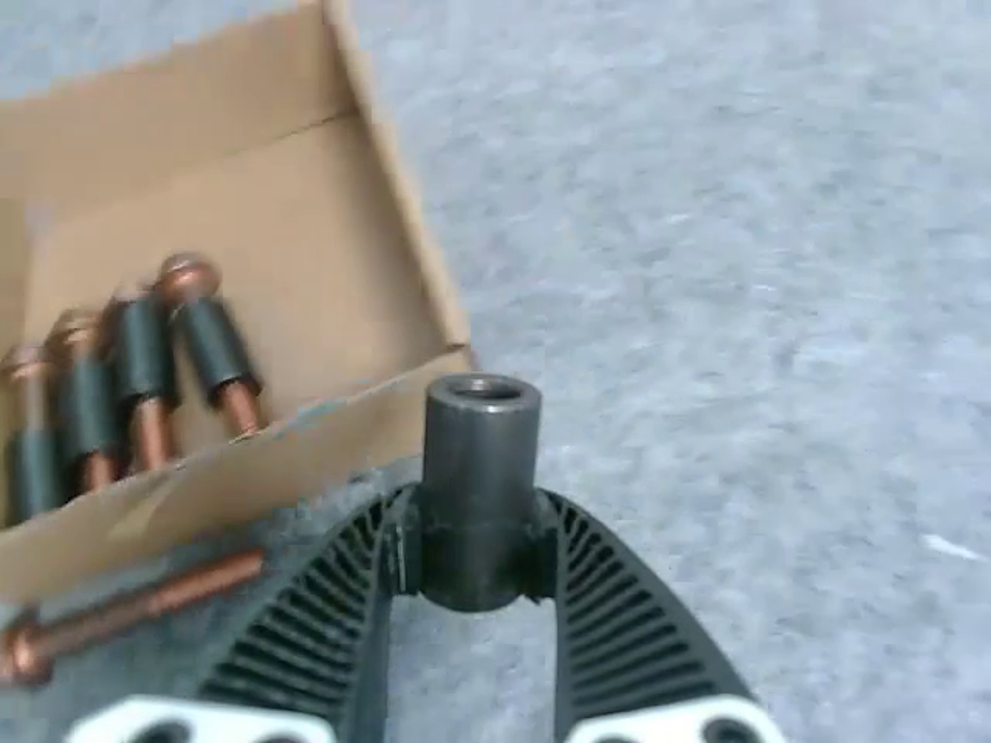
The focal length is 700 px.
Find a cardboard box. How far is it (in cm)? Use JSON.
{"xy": [242, 147], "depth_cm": 28.0}
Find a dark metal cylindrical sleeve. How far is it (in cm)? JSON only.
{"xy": [476, 496], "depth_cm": 11.0}
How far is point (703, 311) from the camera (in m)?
0.23
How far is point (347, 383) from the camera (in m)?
0.23
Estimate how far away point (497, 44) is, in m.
0.29
